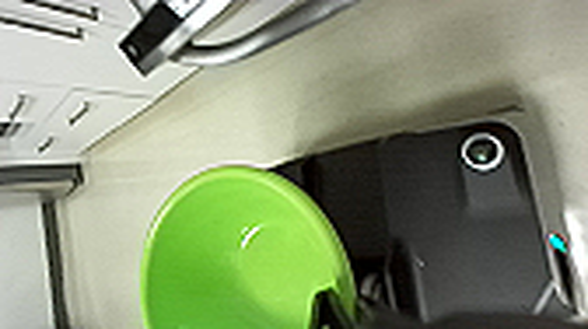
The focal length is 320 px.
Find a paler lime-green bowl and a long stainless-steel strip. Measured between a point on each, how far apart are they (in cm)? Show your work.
Paler lime-green bowl: at (243, 257), depth: about 20.3 cm
Long stainless-steel strip: at (89, 15), depth: about 84.1 cm
Difference across the image: about 68.6 cm
Depth difference = 84.1 - 20.3 = 63.8 cm
Total distance = sqrt(difference across the image^2 + depth difference^2) = sqrt(68.6^2 + 63.8^2) = 93.7 cm
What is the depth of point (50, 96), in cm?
127.9
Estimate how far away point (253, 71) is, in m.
1.209
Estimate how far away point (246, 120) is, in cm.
125.0
